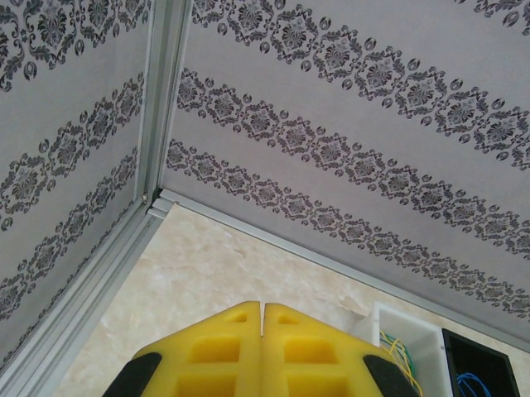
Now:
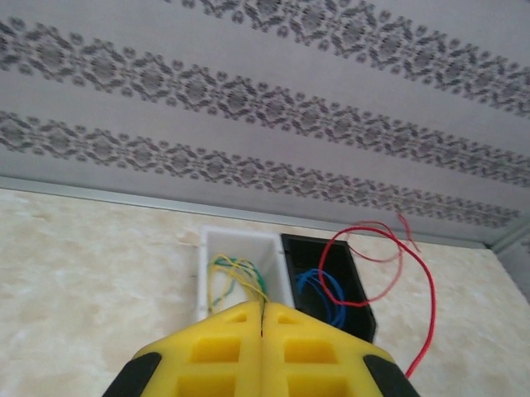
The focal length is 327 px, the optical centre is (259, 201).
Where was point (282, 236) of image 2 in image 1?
[444, 331]
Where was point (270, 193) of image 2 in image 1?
[424, 277]
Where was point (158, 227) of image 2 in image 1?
[324, 285]
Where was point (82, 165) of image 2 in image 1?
[274, 215]
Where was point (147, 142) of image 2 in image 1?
[335, 211]
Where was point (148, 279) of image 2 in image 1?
hidden
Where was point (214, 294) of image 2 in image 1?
hidden
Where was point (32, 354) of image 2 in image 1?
hidden
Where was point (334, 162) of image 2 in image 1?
[502, 269]
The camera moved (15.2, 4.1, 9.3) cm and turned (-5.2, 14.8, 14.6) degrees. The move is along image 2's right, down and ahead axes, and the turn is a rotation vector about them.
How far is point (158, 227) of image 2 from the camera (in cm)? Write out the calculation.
Same point in image 1: (324, 285)
Lens distortion: small
Without the rotation = (324, 285) rotated by (5.2, -14.8, -14.6) degrees = (254, 245)
Parallax in x = 254 - 158 = 96 px
Pixels from centre = 254 - 259 = -5 px
Depth = (focal length * move right - pixels from centre * move ahead) / parallax = (327 * 15.2 - (-5) * 9.3) / 96 = (4970.4 - (-46.5)) / 96 = 5016.9 / 96 = 52.3 cm
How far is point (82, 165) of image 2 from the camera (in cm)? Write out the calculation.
Same point in image 1: (274, 215)
Lens distortion: small
Without the rotation = (274, 215) rotated by (5.2, -14.8, -14.6) degrees = (189, 192)
Parallax in x = 189 - 82 = 107 px
Pixels from centre = 189 - 259 = -70 px
Depth = (focal length * move right - pixels from centre * move ahead) / parallax = (327 * 15.2 - (-70) * 9.3) / 107 = (4970.4 - (-651)) / 107 = 5621.4 / 107 = 52.5 cm
